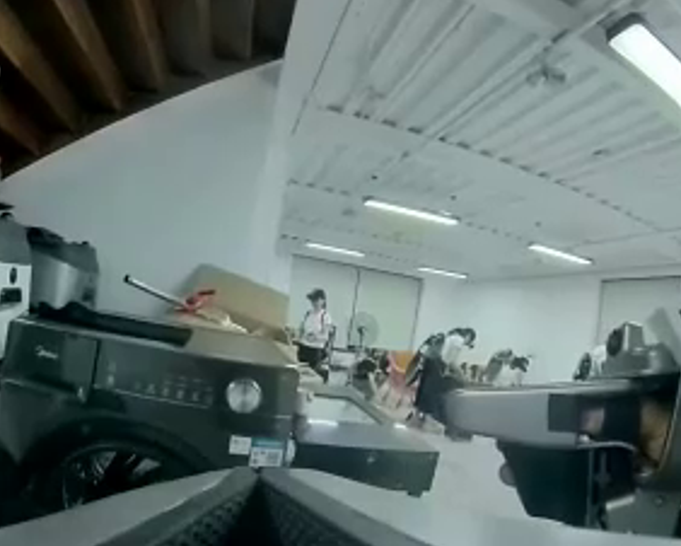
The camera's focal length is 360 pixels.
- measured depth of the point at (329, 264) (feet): 23.0
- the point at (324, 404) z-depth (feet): 5.7
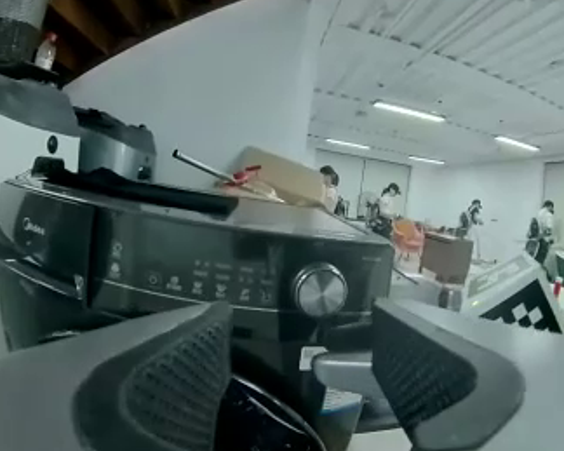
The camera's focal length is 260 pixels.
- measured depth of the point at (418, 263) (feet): 16.0
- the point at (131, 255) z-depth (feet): 1.0
